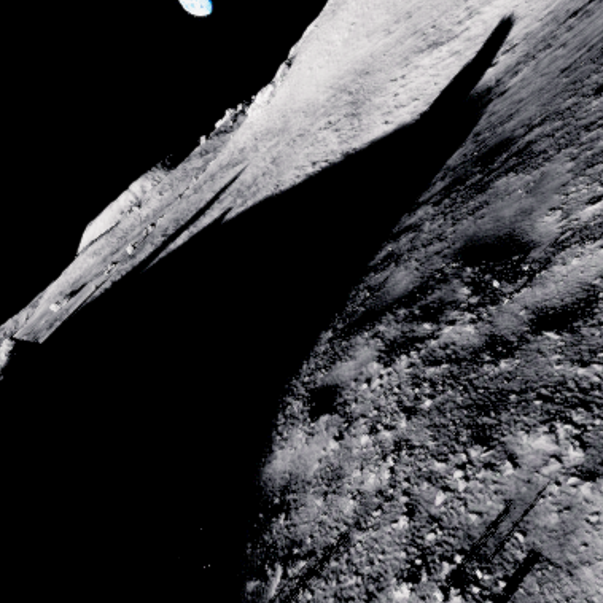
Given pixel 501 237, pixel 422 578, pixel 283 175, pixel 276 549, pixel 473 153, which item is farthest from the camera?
pixel 283 175

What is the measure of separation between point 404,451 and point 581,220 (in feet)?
6.39

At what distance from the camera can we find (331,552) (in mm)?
2940

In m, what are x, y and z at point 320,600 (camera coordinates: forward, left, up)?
(2.74, -0.11, -1.42)

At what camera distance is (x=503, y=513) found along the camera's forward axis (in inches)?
86.6

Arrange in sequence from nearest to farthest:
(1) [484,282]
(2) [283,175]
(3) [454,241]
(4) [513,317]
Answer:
(4) [513,317]
(1) [484,282]
(3) [454,241]
(2) [283,175]

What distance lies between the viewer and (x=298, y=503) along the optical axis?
362cm

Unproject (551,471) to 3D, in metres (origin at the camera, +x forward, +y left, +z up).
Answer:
(2.15, -1.04, -0.69)

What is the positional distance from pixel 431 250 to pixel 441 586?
3.90 meters

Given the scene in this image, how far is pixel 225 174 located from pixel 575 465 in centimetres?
7967

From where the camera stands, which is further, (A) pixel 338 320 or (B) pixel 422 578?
(A) pixel 338 320

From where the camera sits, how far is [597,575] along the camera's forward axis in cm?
173

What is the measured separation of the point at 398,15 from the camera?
5462cm

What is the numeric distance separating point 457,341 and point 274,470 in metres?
1.84

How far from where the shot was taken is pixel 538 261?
11.1 ft

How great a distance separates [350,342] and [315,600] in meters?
2.64

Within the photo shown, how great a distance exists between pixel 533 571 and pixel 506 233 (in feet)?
9.26

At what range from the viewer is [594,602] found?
5.53 ft

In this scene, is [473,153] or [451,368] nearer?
[451,368]

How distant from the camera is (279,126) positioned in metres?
71.4

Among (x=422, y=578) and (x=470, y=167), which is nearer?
(x=422, y=578)

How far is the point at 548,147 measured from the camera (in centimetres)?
525

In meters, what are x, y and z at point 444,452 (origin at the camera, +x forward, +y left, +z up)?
(2.77, -0.77, -0.77)
